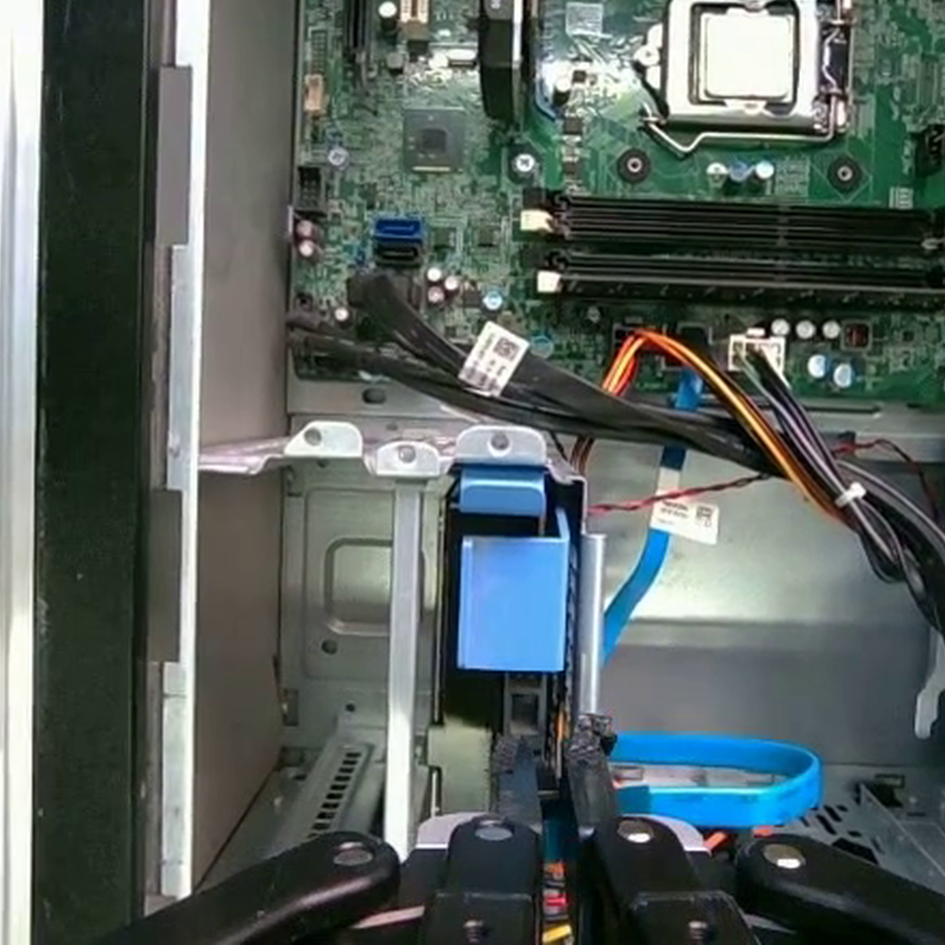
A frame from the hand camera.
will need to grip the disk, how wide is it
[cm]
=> 2.1
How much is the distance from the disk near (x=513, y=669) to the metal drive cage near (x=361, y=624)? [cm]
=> 16.5
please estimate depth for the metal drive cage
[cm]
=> 32.1
